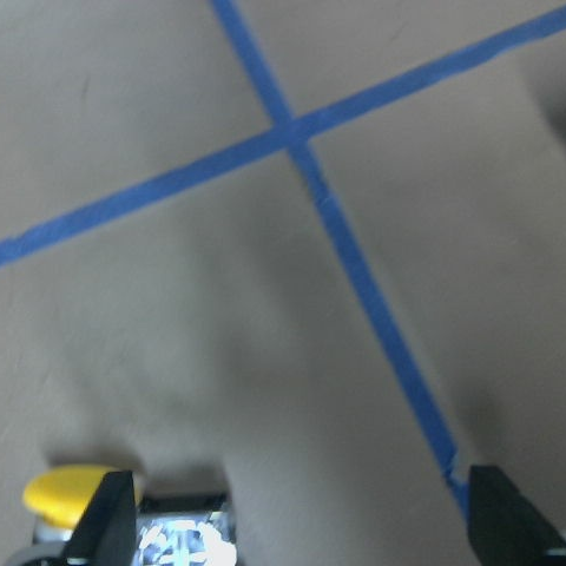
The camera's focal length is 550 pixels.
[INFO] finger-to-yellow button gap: 82 mm
